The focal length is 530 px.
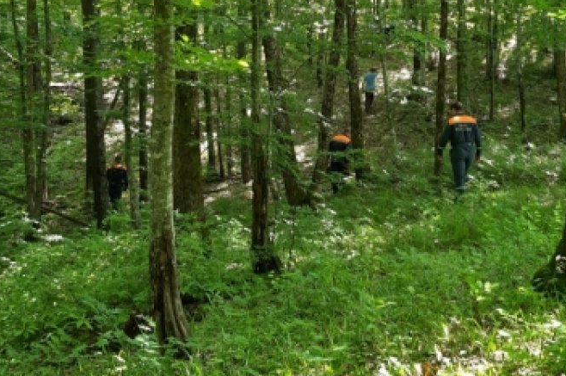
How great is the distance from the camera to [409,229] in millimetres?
8348

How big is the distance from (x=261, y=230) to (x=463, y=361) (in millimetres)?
3937

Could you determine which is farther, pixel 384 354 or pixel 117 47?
pixel 117 47

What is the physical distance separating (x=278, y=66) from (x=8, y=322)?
552cm

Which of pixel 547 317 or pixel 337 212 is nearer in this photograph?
pixel 547 317

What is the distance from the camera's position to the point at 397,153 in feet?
47.6

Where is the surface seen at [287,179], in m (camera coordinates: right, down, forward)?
(0.12, -0.18, 10.20)

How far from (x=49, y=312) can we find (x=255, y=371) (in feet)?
11.4

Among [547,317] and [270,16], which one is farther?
[270,16]

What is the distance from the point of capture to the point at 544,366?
3.46 meters

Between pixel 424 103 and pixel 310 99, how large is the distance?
4.43m

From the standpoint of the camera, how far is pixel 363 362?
170 inches

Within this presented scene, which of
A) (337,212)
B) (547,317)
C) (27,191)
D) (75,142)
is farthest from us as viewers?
(75,142)

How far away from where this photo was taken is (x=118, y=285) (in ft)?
24.1

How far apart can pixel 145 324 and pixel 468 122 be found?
7239mm

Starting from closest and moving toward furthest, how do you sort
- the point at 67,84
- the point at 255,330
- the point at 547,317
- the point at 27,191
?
1. the point at 547,317
2. the point at 255,330
3. the point at 27,191
4. the point at 67,84

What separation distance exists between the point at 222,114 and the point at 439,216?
12.8 feet

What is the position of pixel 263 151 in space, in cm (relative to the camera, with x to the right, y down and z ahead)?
(-23, -48, 700)

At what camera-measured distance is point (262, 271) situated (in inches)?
287

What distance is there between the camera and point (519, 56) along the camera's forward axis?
16.1 meters

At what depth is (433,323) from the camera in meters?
4.56

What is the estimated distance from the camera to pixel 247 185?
50.7ft

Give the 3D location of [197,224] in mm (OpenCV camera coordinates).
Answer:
(-1236, 522, 8148)
